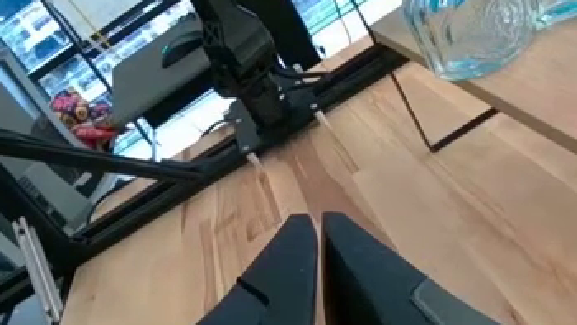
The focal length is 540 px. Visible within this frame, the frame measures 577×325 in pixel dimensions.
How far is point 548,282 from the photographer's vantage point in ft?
1.183

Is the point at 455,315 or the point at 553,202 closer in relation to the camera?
the point at 455,315

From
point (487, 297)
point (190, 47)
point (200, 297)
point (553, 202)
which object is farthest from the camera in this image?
point (190, 47)

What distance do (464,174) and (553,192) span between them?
8.5 cm

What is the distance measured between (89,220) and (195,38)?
521mm

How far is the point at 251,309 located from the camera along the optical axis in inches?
2.61

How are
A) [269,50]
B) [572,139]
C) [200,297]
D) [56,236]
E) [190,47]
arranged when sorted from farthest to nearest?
[190,47] > [56,236] > [269,50] > [200,297] > [572,139]

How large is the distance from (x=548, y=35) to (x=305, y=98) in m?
0.452

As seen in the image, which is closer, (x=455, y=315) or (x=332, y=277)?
(x=455, y=315)

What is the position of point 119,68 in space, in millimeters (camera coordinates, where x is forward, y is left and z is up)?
(1452, 470, 261)

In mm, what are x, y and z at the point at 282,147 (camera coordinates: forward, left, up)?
(721, 9, 20)

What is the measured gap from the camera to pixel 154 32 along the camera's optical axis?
328.1cm

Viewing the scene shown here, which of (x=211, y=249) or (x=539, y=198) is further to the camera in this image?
(x=211, y=249)

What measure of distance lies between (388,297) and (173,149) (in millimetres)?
895

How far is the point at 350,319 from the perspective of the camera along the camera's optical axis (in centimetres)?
7.9

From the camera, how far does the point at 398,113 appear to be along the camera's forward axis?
2.092 feet

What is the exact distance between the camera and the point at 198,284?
0.574 m

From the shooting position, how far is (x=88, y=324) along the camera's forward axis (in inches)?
24.60

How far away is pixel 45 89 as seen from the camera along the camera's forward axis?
11.098ft

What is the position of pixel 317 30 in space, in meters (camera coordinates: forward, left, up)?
(1.138, -0.060, 0.282)

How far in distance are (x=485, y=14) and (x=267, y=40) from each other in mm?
408

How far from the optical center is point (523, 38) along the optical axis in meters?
0.303
